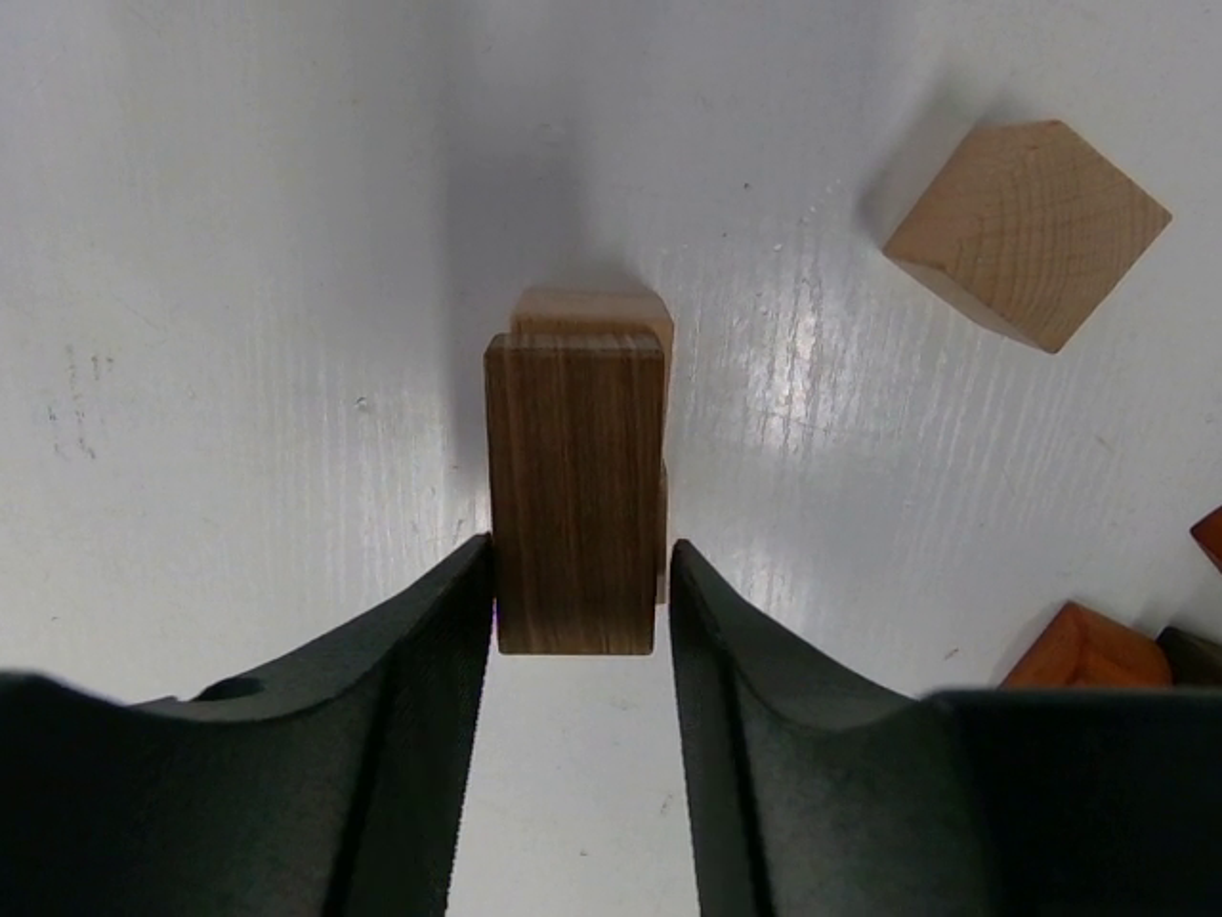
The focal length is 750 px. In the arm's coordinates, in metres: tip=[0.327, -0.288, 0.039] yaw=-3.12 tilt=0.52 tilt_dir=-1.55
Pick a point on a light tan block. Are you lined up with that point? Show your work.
Light tan block: at (594, 308)
Spot straight below the gripper: (578, 552)
Error right in the picture ≈ 0.003 m
Error up in the picture ≈ 0.046 m
Picture right, in the arm's axes = (cos(yaw), sin(yaw)) = (cos(-3.12), sin(-3.12)) = (-1.000, -0.022)
Picture up, in the arm's axes = (-sin(yaw), cos(yaw)) = (0.022, -1.000)
Move = error right * picture right + error up * picture up = 0.003 * (-1.000, -0.022) + 0.046 * (0.022, -1.000) = (-0.002, -0.046) m
Target = tip + move = (0.327, -0.288) + (-0.002, -0.046) = (0.325, -0.334) m
Distance to move = sqrt((-0.002)^2 + (-0.046)^2) = 0.046 m
Lined up (within 0.02 m)? 0.046 >= 0.02, so no
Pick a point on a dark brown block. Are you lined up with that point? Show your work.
Dark brown block: at (575, 488)
Spot straight below the gripper: (578, 552)
Error right in the picture ≈ 0.000 m
Error up in the picture ≈ 0.018 m
Picture right, in the arm's axes = (cos(yaw), sin(yaw)) = (cos(-3.12), sin(-3.12)) = (-1.000, -0.022)
Picture up, in the arm's axes = (-sin(yaw), cos(yaw)) = (0.022, -1.000)
Move = error right * picture right + error up * picture up = 0.000 * (-1.000, -0.022) + 0.018 * (0.022, -1.000) = (0.000, -0.018) m
Target = tip + move = (0.327, -0.288) + (0.000, -0.018) = (0.327, -0.306) m
Distance to move = sqrt(0.000^2 + (-0.018)^2) = 0.018 m
Lined up (within 0.02 m)? 0.018 < 0.02, so yes
